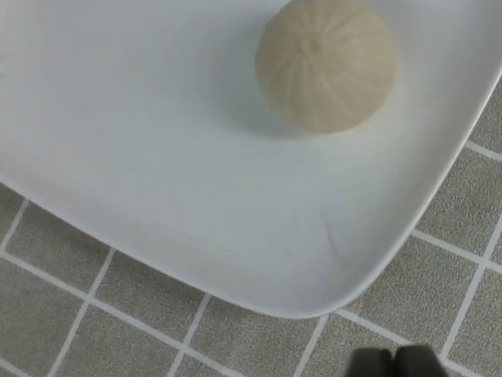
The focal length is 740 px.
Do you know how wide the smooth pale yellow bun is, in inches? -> 2.0 inches
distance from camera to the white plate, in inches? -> 12.9 inches
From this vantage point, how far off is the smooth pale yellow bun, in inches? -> 10.3 inches
